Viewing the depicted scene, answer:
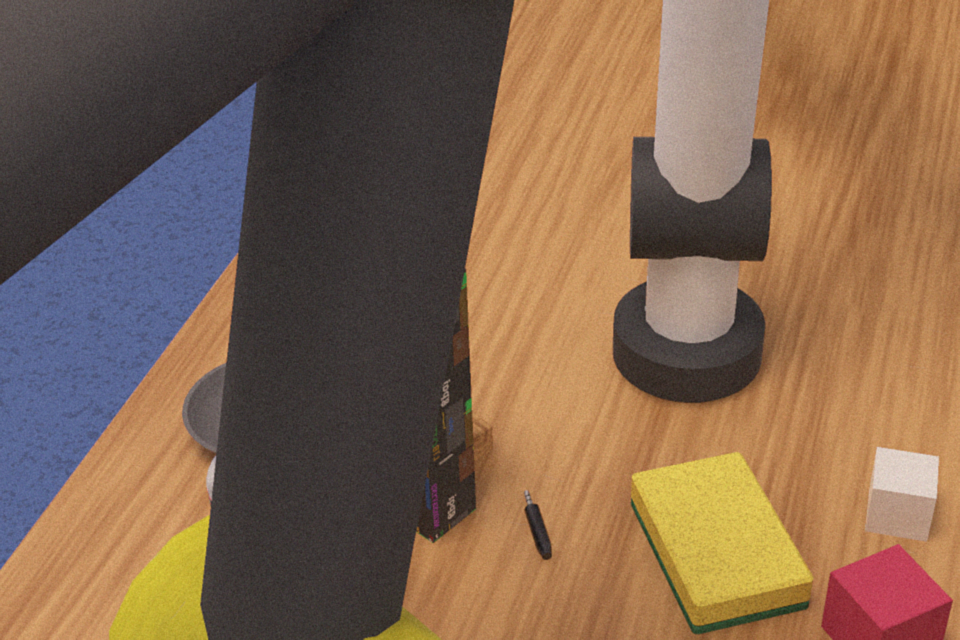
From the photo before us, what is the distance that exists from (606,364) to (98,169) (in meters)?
0.613

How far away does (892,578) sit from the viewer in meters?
0.768

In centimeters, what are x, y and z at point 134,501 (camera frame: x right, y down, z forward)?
(-20.0, 10.5, 88.6)

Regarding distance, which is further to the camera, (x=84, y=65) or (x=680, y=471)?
(x=680, y=471)

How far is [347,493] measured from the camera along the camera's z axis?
0.529 meters

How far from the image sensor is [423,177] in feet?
1.567

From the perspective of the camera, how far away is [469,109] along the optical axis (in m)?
0.475

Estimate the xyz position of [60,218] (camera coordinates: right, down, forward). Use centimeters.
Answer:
(-10.6, -2.6, 38.8)

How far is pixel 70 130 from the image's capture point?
14.75 inches

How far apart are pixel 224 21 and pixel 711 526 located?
0.508 meters

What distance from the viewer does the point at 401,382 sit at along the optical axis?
51.5 cm

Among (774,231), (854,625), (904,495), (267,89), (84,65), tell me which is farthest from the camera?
(774,231)

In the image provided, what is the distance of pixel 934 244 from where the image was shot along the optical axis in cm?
106.2

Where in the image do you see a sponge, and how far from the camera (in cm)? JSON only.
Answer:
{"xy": [720, 543], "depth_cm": 81.4}

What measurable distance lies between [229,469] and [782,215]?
25.38 inches

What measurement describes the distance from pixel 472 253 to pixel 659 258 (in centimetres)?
20.4

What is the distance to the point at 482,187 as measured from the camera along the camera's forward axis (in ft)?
3.721

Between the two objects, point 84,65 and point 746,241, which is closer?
point 84,65

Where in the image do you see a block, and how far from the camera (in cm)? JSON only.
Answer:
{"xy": [902, 494], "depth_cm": 82.9}
